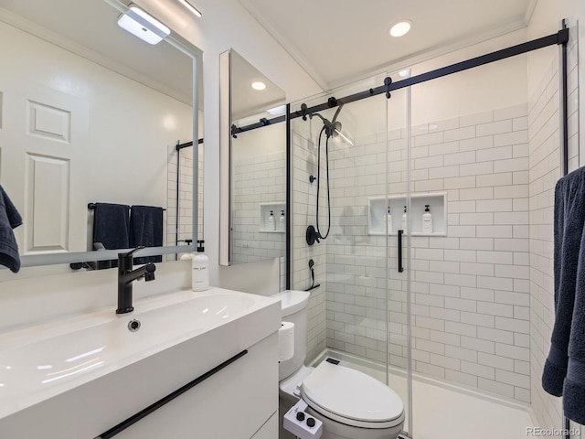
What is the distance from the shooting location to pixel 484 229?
6.34ft

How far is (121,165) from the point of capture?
1.02 meters

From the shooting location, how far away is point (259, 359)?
3.02 feet

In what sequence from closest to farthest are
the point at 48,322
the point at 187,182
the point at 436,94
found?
1. the point at 48,322
2. the point at 187,182
3. the point at 436,94

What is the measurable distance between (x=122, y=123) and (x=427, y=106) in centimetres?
222

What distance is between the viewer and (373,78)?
1780 millimetres

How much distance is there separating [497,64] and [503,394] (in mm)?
2441

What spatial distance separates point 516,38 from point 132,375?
2809 mm

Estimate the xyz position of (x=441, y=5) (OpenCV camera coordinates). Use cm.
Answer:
(95, -135, 161)

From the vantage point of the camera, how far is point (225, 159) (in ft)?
4.55

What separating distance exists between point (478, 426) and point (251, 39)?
2893 millimetres

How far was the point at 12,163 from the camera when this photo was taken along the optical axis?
0.76m

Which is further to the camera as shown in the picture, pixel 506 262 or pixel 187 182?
pixel 506 262

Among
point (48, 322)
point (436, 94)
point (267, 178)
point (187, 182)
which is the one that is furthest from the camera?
point (436, 94)

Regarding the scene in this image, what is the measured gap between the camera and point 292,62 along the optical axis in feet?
6.67

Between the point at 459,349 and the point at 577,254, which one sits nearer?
the point at 577,254

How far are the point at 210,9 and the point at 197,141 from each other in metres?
0.73

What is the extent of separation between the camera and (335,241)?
2049 millimetres

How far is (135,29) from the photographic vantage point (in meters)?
1.05

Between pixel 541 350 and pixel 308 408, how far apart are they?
1.49m

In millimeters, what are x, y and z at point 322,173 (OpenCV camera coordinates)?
(243, -378, 2086)

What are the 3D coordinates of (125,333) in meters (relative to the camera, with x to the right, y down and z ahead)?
(-0.55, 0.37, 0.84)

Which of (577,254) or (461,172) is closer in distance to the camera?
(577,254)
